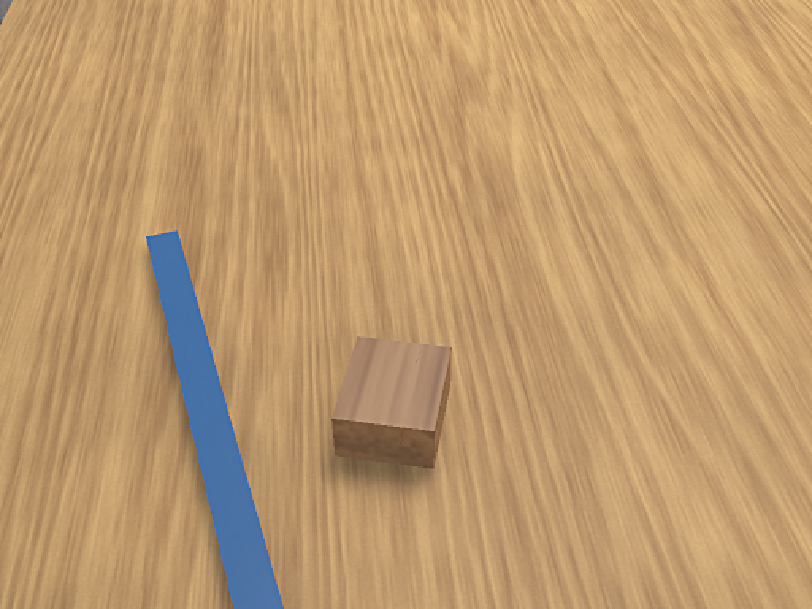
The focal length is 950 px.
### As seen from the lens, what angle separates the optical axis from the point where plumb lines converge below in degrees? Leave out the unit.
49

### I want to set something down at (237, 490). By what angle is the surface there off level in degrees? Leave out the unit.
0

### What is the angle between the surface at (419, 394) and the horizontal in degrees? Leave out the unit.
0

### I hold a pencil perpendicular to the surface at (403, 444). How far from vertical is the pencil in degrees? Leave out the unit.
90

